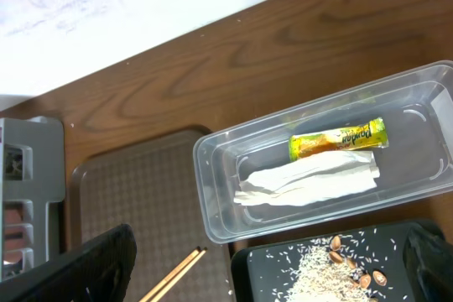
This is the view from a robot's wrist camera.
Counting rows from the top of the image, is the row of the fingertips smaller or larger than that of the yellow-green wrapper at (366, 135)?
larger
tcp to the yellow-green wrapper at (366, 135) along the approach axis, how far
10.6 in
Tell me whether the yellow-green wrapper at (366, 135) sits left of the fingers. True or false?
false
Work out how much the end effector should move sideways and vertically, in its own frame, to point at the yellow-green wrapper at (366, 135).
right by 5.2 in and down by 2.5 in
